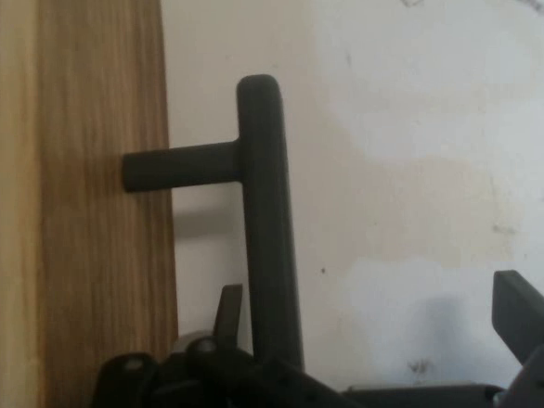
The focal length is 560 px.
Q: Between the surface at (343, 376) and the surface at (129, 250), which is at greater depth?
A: surface at (343, 376)
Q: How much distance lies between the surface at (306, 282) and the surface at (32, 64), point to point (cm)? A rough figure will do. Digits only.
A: 14
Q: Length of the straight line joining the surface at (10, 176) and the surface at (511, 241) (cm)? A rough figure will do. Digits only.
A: 19
